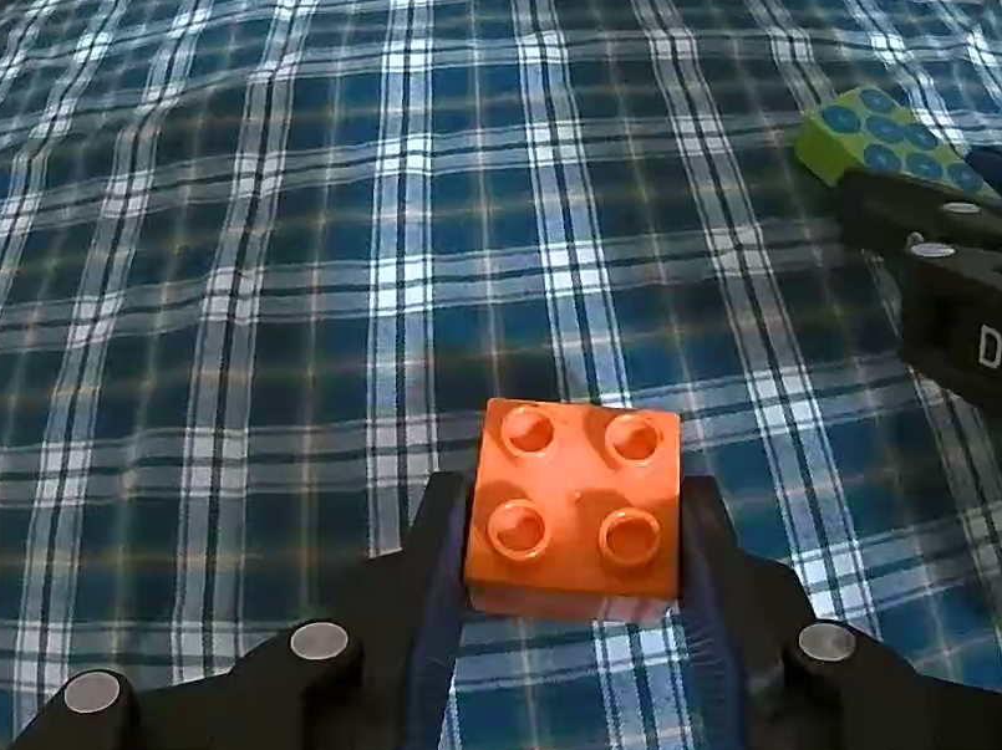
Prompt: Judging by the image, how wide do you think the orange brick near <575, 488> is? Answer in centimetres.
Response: Around 3.1 centimetres.

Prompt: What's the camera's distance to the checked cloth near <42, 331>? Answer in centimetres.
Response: Around 15.2 centimetres.

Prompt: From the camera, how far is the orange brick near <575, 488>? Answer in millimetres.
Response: Around 112 millimetres.

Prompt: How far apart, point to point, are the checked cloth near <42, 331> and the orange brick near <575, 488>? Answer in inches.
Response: Around 5.3 inches.

